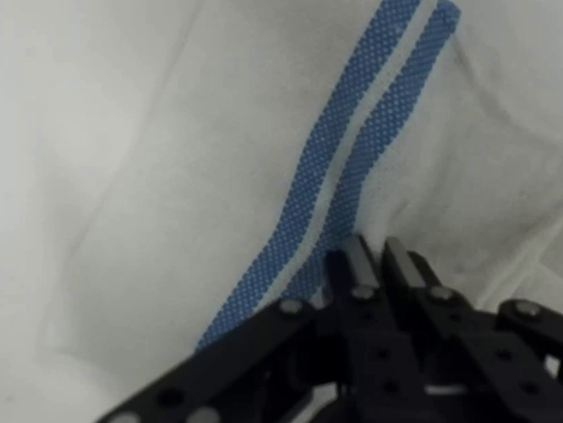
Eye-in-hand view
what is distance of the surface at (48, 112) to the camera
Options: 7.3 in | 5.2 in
7.3 in
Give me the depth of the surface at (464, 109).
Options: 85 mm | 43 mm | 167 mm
167 mm
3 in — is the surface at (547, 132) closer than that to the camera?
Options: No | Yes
No
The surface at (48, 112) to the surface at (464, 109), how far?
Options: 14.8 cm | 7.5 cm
14.8 cm
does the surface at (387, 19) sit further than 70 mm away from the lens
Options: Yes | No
Yes
